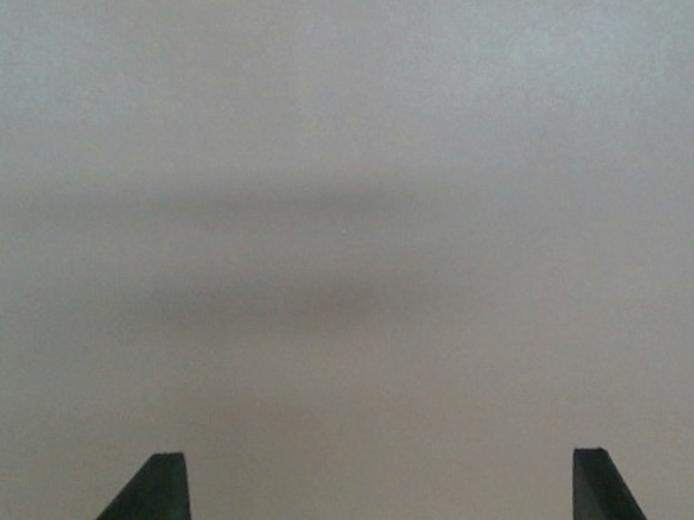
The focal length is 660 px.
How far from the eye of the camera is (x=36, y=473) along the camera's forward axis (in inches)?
29.08

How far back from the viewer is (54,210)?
2.182ft

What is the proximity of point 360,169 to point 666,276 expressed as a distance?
0.308 metres

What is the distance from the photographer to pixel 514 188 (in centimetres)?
59.5

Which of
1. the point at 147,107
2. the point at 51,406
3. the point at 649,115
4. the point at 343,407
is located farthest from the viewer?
the point at 51,406

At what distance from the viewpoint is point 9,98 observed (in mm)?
645

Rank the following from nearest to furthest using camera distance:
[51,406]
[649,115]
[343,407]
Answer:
[649,115] < [343,407] < [51,406]

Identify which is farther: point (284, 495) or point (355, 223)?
point (284, 495)

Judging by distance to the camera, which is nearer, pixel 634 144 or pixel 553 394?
pixel 634 144

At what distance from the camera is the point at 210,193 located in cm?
63.9

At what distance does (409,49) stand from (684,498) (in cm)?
52.7

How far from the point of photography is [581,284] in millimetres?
607

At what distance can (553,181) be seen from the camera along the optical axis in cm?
58.9

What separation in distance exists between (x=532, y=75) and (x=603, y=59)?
65 millimetres

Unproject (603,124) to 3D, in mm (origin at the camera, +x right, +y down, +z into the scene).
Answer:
(235, -124, 569)

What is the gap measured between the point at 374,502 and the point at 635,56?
1.674ft

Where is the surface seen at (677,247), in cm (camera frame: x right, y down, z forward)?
(31.2, -1.1, 58.5)

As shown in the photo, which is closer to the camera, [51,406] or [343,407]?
[343,407]

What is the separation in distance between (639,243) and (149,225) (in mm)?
469

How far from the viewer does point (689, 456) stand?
632 mm

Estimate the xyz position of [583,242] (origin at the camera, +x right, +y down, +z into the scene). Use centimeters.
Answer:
(22.4, -1.7, 59.8)

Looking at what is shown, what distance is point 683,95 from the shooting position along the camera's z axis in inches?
21.77

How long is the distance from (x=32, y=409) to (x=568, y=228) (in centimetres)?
57.3
